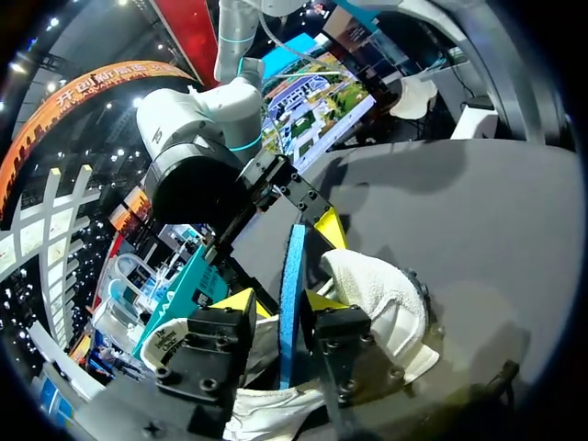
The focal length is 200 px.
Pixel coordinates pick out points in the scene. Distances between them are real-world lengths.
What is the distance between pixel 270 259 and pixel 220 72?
1.859ft

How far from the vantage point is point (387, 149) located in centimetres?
41.0

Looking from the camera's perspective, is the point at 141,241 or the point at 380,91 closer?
the point at 380,91

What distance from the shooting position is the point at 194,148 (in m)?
0.13

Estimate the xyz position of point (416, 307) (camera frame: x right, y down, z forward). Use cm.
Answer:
(7.7, 5.2, 8.8)

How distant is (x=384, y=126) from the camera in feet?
8.20

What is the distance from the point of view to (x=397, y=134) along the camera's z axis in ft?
6.54

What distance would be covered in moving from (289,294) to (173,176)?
10.6 cm

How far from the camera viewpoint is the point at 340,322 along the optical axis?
7.3cm

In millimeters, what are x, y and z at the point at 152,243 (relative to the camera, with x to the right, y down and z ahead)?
(-4426, 793, 5276)

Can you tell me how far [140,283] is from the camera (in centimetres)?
430.7

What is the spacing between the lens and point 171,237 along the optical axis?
5.65m

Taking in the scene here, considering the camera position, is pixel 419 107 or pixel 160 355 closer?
pixel 160 355

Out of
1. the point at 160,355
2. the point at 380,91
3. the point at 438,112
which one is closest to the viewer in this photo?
the point at 160,355

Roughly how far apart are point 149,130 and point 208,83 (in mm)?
6218

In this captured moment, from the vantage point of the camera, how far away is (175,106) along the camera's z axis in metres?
0.19

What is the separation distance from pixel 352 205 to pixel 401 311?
30.0cm

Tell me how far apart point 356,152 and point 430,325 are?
54.3 cm

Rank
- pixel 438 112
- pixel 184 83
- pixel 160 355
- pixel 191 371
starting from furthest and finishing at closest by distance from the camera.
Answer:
pixel 184 83, pixel 438 112, pixel 160 355, pixel 191 371

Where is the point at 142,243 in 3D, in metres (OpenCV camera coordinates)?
(-4.765, 0.795, 5.098)

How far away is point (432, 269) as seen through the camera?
0.15 m

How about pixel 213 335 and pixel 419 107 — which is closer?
pixel 213 335
